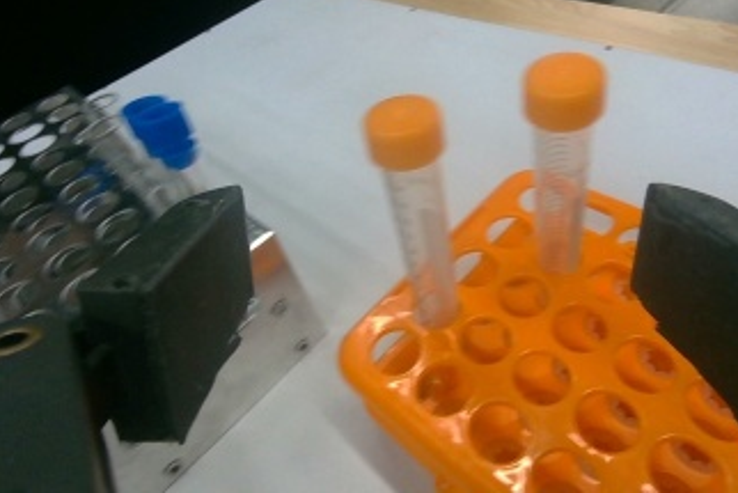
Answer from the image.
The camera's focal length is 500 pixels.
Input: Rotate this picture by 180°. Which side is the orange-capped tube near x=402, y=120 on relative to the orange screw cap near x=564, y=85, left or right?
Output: right
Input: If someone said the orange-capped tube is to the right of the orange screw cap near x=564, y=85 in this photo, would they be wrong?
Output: yes
